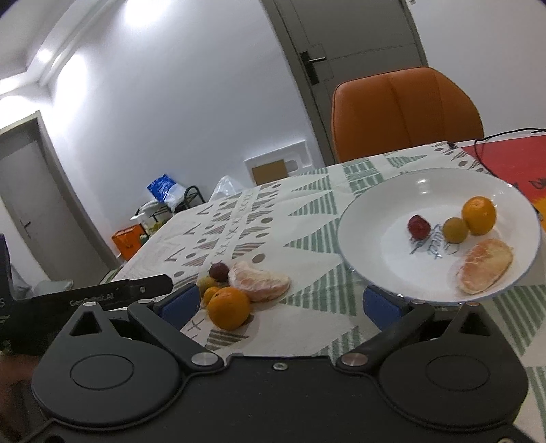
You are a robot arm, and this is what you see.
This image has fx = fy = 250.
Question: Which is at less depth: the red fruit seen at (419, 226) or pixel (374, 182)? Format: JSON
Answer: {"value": "red fruit seen at (419, 226)"}

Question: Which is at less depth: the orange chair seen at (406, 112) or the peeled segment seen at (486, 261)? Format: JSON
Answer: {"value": "peeled segment"}

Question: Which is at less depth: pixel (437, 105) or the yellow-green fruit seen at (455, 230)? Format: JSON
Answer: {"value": "yellow-green fruit seen at (455, 230)"}

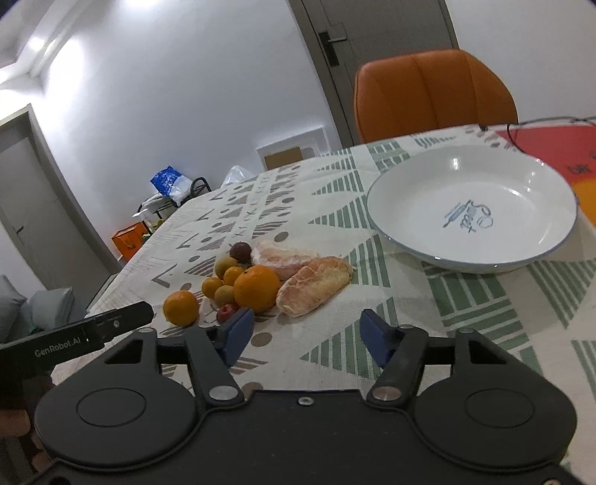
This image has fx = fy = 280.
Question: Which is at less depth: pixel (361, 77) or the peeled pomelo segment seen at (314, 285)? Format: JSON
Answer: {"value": "peeled pomelo segment seen at (314, 285)"}

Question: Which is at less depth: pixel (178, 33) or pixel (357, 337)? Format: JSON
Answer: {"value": "pixel (357, 337)"}

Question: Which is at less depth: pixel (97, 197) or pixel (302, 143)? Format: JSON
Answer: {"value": "pixel (302, 143)"}

